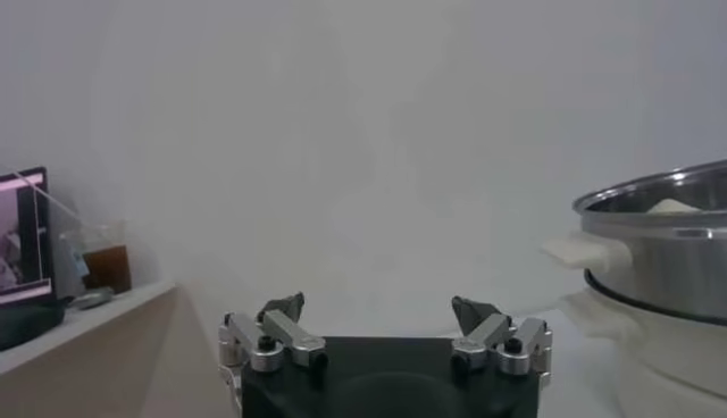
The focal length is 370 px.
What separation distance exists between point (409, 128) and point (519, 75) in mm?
208

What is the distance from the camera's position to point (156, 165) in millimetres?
691

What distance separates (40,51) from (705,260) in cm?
99.8

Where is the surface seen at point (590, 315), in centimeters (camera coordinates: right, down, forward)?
(20.1, 9.3, 33.1)

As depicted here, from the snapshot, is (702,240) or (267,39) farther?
(267,39)

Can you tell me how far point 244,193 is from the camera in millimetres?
686

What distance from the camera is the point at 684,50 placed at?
24.30 inches

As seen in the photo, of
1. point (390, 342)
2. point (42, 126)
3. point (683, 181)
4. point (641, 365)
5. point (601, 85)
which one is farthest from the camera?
point (42, 126)

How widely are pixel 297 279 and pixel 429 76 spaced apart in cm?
43.5

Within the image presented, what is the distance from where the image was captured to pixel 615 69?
0.627 meters

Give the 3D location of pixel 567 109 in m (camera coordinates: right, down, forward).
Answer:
(0.347, -0.173, 0.637)

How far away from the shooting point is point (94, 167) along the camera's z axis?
27.51 inches

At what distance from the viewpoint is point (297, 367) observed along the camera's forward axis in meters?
0.147

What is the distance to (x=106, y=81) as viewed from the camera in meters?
0.685

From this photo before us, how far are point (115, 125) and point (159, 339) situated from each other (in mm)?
415

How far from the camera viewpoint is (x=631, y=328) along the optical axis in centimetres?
30.0
